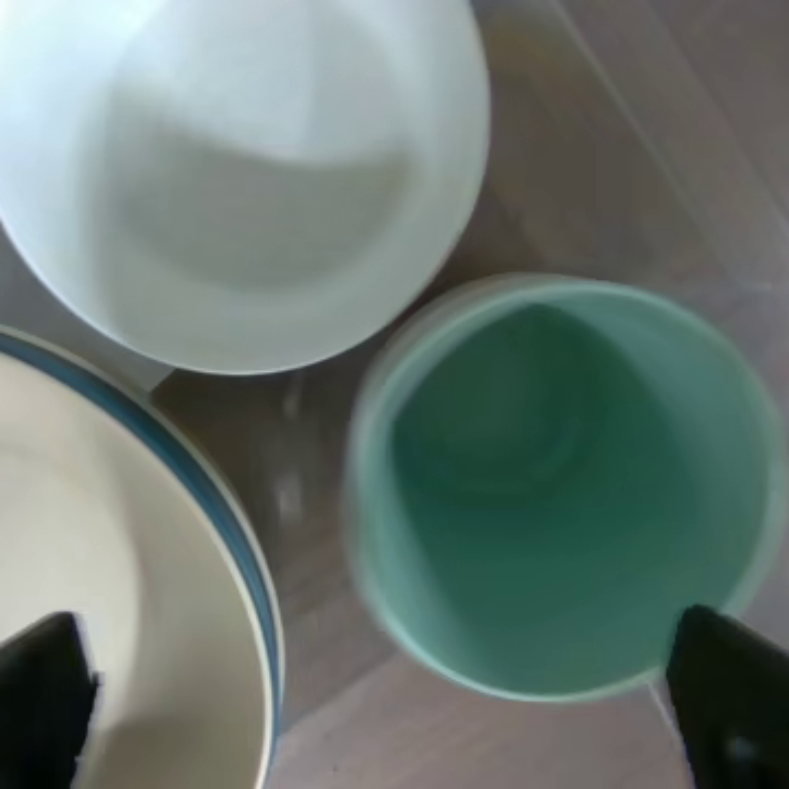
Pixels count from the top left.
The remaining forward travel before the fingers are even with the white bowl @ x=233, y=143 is 149 mm.
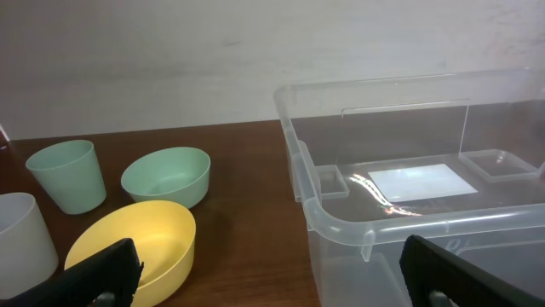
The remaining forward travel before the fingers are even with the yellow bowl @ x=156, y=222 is 179 mm.
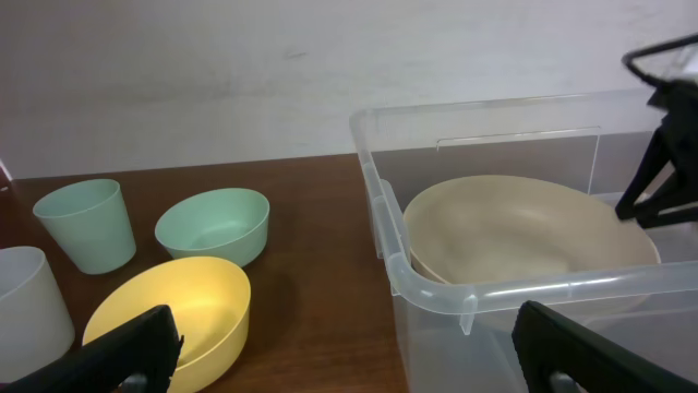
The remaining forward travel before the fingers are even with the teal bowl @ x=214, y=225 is 295 mm.
